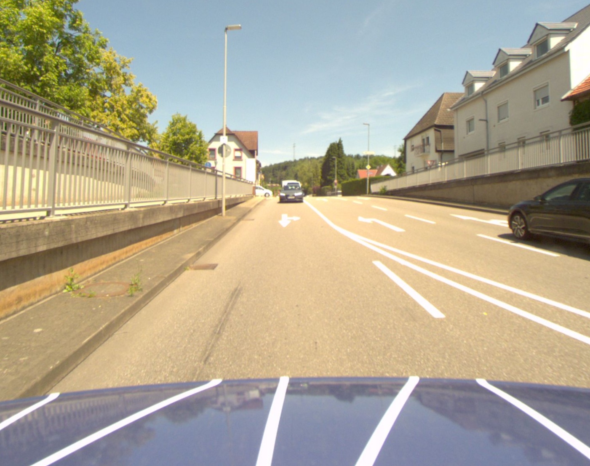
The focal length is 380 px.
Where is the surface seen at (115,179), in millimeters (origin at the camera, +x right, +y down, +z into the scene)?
(-3217, -957, 6698)

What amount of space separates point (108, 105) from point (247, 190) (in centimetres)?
1189

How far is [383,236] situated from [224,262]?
5.21 metres

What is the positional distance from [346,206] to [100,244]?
18.7 metres

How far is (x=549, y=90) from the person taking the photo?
2293 centimetres

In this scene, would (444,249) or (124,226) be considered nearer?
(124,226)

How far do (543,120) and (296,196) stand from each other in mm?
16706

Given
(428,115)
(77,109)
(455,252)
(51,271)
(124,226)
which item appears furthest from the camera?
(428,115)

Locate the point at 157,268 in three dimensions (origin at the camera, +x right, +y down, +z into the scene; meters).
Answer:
(-2.52, 0.62, 7.02)

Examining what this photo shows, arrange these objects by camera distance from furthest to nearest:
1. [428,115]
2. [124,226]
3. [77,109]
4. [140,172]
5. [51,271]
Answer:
[428,115] → [77,109] → [140,172] → [124,226] → [51,271]

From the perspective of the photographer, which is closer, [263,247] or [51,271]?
[51,271]

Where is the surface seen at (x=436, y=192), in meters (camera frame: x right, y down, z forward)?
(9.04, -2.68, 24.85)

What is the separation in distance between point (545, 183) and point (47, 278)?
15.8 m

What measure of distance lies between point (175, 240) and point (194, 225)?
7.59 feet

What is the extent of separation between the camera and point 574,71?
2094 centimetres

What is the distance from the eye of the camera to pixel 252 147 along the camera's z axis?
194ft

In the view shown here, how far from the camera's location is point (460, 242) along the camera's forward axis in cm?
993

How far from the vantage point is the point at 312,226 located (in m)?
14.4

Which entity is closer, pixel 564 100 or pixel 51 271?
pixel 51 271

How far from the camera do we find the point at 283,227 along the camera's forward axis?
1408 cm

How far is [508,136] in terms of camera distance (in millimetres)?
26976

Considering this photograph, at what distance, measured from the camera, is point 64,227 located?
534 cm

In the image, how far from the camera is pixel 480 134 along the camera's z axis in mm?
30609
